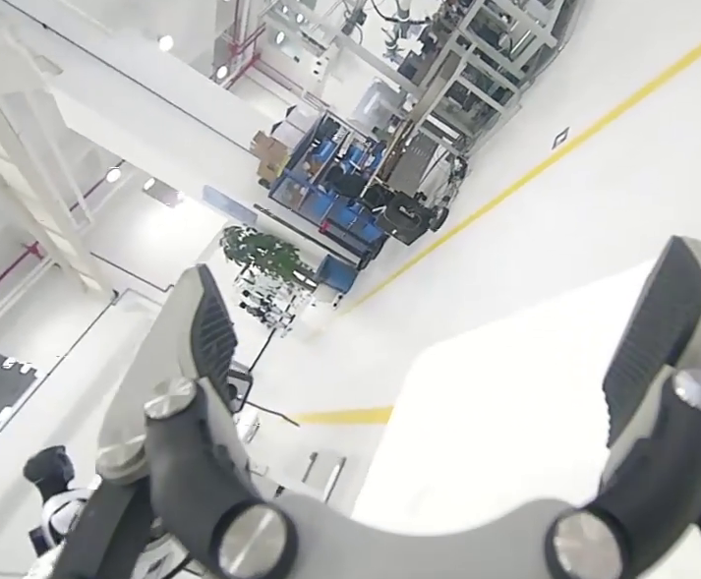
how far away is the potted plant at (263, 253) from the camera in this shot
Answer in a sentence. The picture puts the potted plant at (263, 253) at a depth of 632 cm.
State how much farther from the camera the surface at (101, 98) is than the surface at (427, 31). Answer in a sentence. Measured from the camera, the surface at (101, 98) sits behind the surface at (427, 31) by 150 cm.
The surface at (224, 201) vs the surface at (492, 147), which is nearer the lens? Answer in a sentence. For the surface at (224, 201) versus the surface at (492, 147), closer to the camera is the surface at (492, 147).
